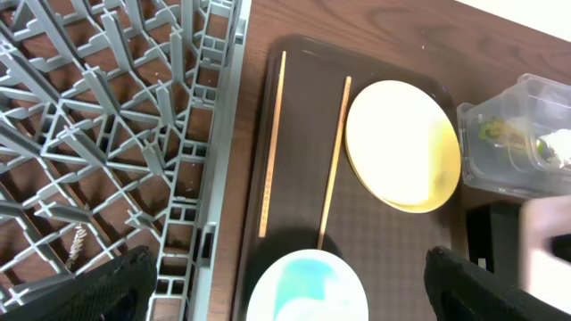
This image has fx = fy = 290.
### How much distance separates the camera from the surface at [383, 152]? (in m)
0.39 m

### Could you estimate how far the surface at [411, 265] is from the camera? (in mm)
365 mm

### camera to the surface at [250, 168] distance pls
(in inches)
13 in

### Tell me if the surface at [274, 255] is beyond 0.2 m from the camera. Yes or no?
yes

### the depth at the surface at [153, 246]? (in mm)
277 mm

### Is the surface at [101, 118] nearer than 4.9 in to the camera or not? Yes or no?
no

